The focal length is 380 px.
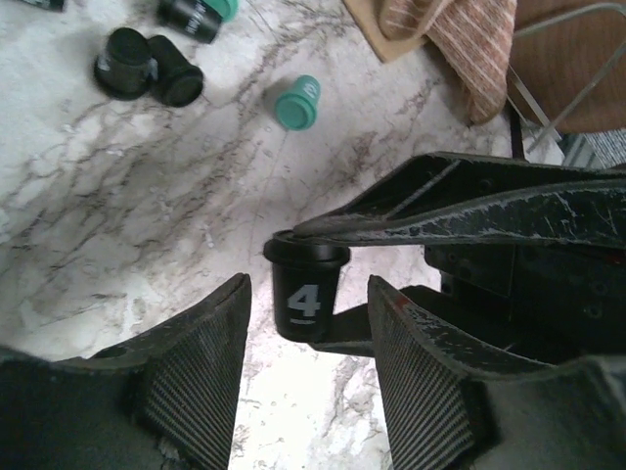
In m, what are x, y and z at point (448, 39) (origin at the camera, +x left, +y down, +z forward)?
(-0.150, -0.217, 0.419)

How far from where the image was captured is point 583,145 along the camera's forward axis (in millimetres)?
592

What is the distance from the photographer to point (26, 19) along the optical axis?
25.0cm

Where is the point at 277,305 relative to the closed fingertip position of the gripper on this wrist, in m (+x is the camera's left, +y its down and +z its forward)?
(0.008, 0.011, 0.009)

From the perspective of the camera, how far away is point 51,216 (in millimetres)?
233

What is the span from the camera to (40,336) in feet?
0.713

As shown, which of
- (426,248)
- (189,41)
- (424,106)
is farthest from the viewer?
(424,106)

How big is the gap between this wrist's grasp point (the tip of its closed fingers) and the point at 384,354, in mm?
46

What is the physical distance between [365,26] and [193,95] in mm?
223

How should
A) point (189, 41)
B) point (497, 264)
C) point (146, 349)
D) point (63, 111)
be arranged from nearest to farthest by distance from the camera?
point (146, 349) < point (497, 264) < point (63, 111) < point (189, 41)

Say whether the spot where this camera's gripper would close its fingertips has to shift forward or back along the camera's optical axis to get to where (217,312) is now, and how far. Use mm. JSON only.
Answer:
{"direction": "back", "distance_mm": 48}

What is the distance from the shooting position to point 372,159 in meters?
0.375

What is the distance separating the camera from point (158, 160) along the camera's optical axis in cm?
27.3

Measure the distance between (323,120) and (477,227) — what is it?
24.8 cm

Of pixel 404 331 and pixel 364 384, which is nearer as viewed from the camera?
pixel 404 331

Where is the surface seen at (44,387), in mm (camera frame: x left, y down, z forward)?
(28, 16, 40)

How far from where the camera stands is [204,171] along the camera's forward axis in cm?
28.8

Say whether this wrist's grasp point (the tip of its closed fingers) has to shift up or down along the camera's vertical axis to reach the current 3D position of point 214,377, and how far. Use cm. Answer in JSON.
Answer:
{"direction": "down", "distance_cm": 1.7}

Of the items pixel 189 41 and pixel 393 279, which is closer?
pixel 189 41

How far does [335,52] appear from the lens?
382 millimetres

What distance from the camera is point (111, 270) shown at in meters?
0.243

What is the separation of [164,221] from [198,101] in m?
0.101

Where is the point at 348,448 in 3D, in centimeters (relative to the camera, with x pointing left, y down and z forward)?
(-2.8, 16.5, 29.6)

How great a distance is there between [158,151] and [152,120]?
0.023m

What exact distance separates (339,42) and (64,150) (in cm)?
27.6

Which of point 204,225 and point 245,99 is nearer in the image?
point 204,225

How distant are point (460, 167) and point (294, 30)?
0.268 meters
